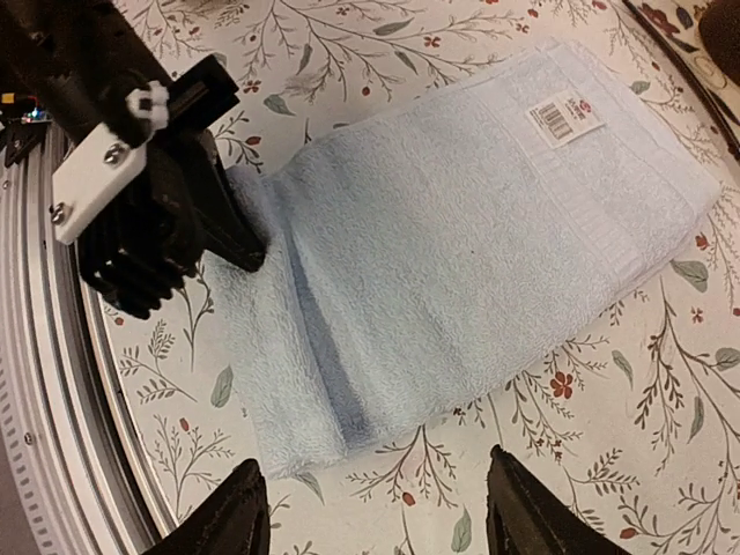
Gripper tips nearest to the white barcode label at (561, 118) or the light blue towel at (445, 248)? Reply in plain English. It's the light blue towel that's closer.
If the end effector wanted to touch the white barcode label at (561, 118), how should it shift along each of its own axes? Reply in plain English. It's 0.116 m to the right, 0.085 m up and 0.168 m forward.
